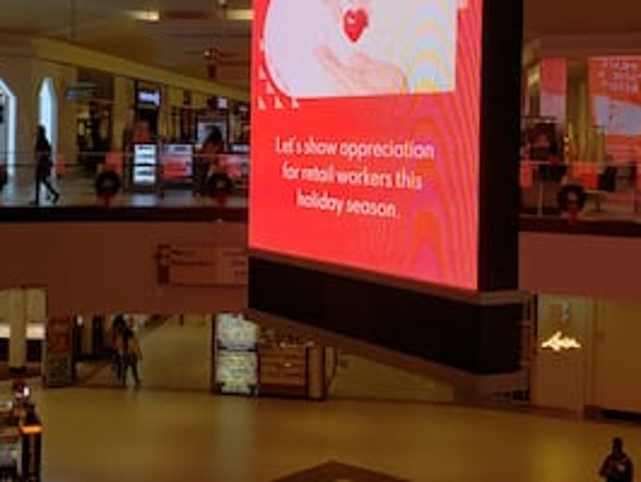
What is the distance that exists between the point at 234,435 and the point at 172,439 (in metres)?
1.18

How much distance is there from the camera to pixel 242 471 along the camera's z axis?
670 inches

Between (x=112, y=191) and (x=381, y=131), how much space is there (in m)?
12.5

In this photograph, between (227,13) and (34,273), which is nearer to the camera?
(34,273)

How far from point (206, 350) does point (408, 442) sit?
8.15 metres

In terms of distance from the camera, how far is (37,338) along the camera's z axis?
76.6 ft

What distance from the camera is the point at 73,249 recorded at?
15.7 metres

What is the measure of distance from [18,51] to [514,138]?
23.5 meters

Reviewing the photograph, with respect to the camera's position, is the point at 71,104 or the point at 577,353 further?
the point at 71,104

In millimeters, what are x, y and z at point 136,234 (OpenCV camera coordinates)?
(-2776, -86, 15961)

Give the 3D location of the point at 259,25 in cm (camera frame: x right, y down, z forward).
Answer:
(-28, -100, 487)

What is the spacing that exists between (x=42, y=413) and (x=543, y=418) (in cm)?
968

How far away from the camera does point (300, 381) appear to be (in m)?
22.3

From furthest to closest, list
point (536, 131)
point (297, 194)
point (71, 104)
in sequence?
point (71, 104), point (536, 131), point (297, 194)

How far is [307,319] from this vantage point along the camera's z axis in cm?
457

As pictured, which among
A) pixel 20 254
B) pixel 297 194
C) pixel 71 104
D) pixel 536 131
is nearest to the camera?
pixel 297 194

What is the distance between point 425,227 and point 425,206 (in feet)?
0.25

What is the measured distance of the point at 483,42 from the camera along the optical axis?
3519 mm

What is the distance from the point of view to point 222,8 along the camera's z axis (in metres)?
19.8

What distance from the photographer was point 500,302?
3.67 metres

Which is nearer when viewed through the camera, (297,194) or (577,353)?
(297,194)

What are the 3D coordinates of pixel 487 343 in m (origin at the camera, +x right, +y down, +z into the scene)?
(0.55, 0.33, 3.66)

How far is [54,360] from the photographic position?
22489 millimetres
